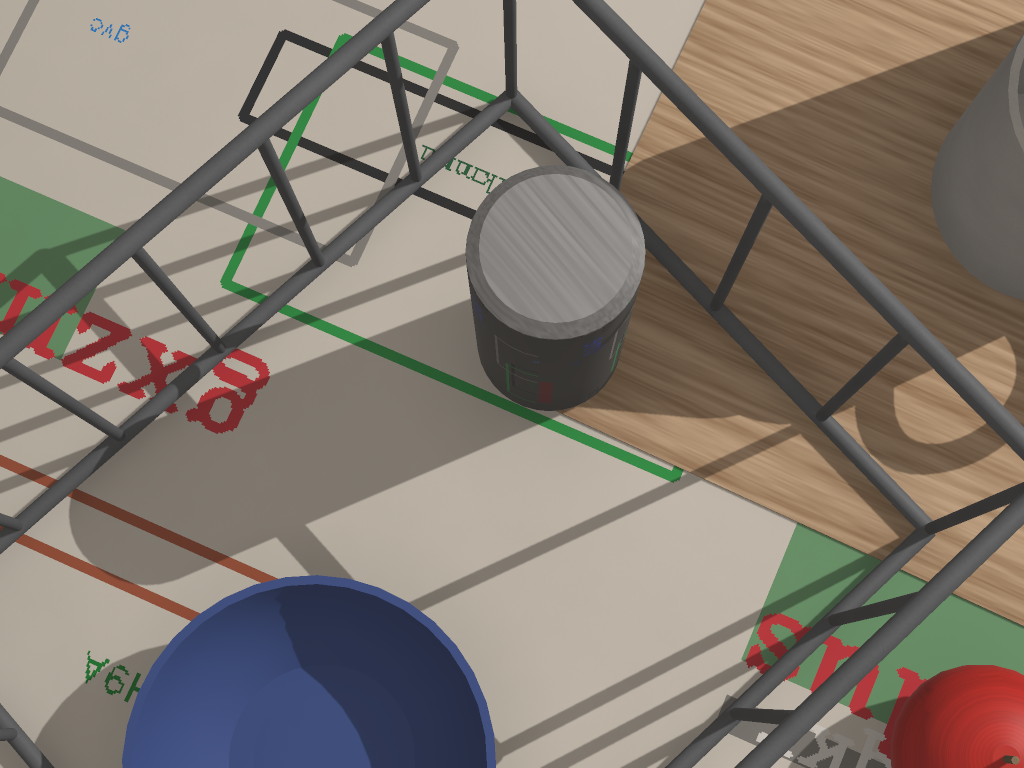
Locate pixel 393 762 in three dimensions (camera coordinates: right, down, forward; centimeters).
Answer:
(-4.2, 13.3, 59.5)

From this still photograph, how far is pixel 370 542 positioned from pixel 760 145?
0.209 metres

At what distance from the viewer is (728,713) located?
0.594 metres

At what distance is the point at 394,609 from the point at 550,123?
0.645 ft

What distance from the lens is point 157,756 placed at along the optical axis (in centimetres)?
57.4

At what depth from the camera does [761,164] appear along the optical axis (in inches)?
18.76

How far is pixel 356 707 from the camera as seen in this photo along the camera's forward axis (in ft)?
1.963

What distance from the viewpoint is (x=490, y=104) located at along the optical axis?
63.6 cm

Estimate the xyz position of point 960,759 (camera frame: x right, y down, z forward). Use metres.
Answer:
(0.145, 0.121, 0.546)

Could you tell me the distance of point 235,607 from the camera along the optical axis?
57.2 cm

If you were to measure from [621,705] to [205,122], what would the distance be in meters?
0.268

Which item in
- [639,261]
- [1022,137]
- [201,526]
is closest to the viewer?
[639,261]

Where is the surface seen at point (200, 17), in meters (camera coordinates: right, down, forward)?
(-0.120, -0.141, 0.651)

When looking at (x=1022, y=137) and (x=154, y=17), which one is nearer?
(x=1022, y=137)

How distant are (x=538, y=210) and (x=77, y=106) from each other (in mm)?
235

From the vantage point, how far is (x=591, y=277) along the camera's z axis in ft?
1.615

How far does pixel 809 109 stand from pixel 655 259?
83 mm

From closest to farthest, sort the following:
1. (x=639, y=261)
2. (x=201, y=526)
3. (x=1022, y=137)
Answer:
(x=639, y=261), (x=1022, y=137), (x=201, y=526)

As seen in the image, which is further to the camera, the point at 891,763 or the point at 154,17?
the point at 154,17

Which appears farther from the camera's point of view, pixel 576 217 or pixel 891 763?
pixel 891 763

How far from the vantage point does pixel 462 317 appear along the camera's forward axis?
62.9cm

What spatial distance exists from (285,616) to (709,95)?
0.824ft

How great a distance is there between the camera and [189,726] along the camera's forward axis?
0.585m
